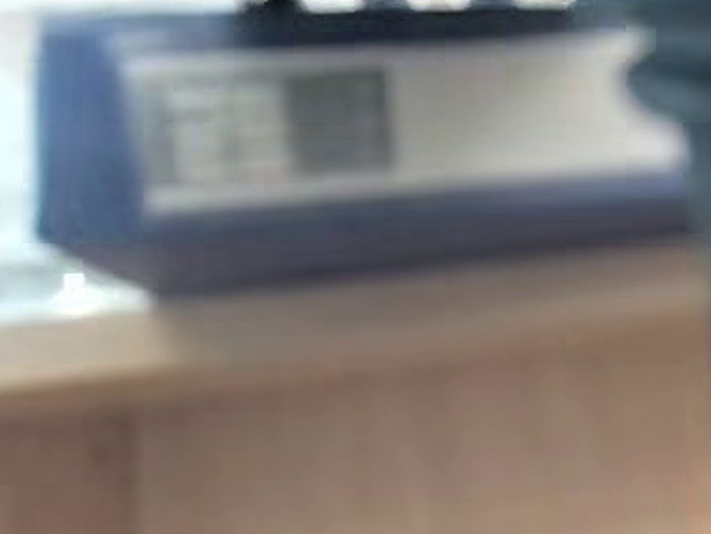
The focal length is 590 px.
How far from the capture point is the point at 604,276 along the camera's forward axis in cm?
9.8

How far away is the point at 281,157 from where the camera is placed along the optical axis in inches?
3.24

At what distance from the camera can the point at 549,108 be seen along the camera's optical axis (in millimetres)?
87

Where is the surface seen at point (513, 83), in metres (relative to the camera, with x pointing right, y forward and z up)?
(0.023, 0.088, 0.026)

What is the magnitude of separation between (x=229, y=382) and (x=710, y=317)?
0.259ft

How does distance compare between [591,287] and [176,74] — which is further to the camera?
[591,287]

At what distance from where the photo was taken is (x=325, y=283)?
0.307 feet

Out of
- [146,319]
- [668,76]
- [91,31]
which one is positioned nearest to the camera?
[668,76]

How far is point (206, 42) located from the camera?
7.9 centimetres

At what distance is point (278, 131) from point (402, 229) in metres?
0.020

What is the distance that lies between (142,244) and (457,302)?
0.049 m

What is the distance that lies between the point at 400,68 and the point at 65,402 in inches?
2.82

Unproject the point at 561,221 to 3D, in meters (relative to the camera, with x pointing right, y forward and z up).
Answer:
(0.031, 0.089, 0.007)

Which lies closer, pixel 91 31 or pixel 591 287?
pixel 91 31

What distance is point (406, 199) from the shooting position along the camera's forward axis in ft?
0.273

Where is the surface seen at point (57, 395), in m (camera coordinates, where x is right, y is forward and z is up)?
(-0.041, 0.089, -0.019)

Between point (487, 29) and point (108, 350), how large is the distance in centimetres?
7.1

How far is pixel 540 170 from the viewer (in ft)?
0.277

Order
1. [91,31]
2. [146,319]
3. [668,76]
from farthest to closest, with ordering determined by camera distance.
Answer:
[146,319], [91,31], [668,76]

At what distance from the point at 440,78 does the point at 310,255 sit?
32 millimetres

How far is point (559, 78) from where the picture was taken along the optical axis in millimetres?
88

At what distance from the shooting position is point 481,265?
0.325 feet

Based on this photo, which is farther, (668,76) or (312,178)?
(312,178)
